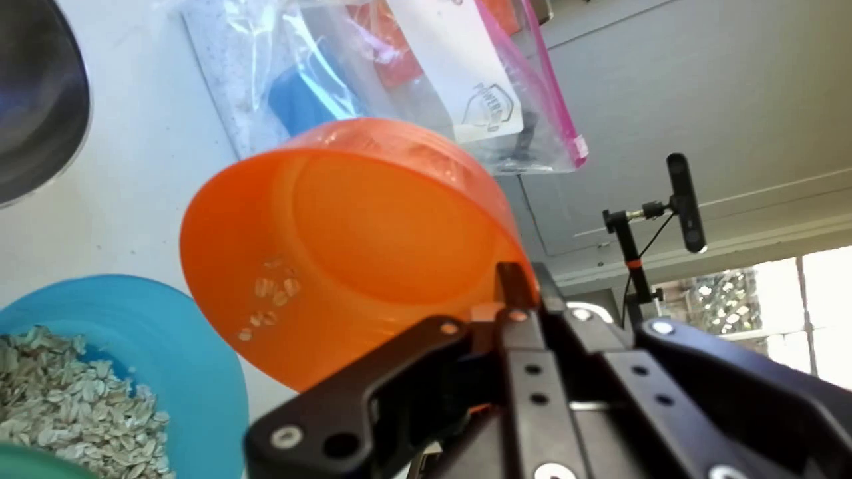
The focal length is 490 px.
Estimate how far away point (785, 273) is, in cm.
174.4
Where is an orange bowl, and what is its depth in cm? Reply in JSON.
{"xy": [393, 225], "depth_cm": 18.5}
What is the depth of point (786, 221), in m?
1.371
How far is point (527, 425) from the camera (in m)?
0.079
